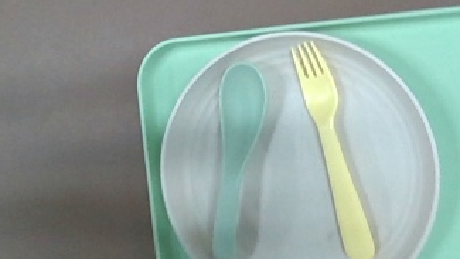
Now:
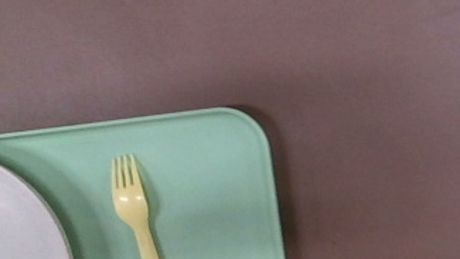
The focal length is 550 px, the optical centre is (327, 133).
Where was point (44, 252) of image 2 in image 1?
[384, 159]
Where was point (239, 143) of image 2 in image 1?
out of view
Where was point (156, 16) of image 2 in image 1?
out of view
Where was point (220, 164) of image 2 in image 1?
out of view
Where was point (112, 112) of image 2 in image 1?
out of view
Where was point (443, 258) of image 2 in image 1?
out of view
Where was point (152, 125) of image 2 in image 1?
out of view
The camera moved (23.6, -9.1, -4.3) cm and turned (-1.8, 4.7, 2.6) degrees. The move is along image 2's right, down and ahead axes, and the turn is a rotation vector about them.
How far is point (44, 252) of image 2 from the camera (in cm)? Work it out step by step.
In image 1: (384, 159)
Lens distortion: small
Without the rotation = (384, 159) rotated by (1.8, -4.7, -2.6) degrees = (339, 140)
Parallax in x = 339 - 44 = 295 px
Pixels from centre = 339 - 327 = 12 px
Depth = (focal length × move right - pixels from centre × move ahead) / parallax = (550 × 23.6 - 12 × (-4.3)) / 295 = (12980 - (-51.6)) / 295 = 13031.6 / 295 = 44.2 cm
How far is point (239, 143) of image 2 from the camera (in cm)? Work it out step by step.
In image 1: out of view, so can't triangulate
Estimated depth ≈ 40.7 cm
